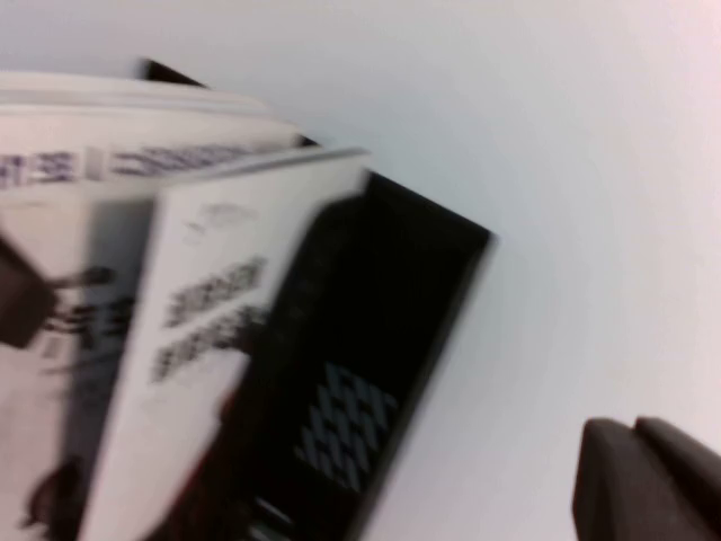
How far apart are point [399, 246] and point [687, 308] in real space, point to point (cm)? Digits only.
15.8
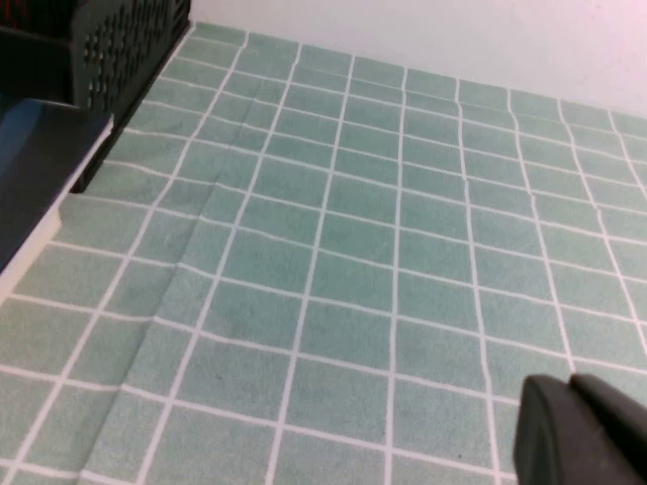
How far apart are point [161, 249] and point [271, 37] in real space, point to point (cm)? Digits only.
28.2
